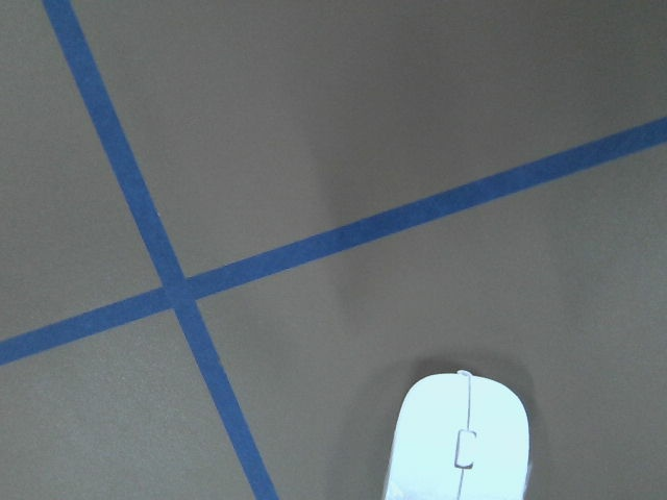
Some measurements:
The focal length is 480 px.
1. What is the distance between the camera and the spot at x=14, y=408 in cm? Answer in JSON.
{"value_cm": 21.5}
2. Report the depth value at the spot at x=289, y=470. (in cm) Answer in JSON.
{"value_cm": 22.5}
3. Tell me the distance from the camera to the spot at x=355, y=56. (in cm) Answer in JSON.
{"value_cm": 18.4}
4. So how far away from us is the spot at x=624, y=200 in this picture in cm? Answer in JSON.
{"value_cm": 19.8}
5. If I'm looking through this camera, how far away is the spot at x=469, y=193 in cm? Answer in JSON.
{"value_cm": 19.6}
6. quick q: the spot at x=53, y=348 under 30 centimetres from the cam? Answer in JSON.
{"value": true}
7. Say the depth of the spot at x=26, y=444. (in cm) Answer in JSON.
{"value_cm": 21.9}
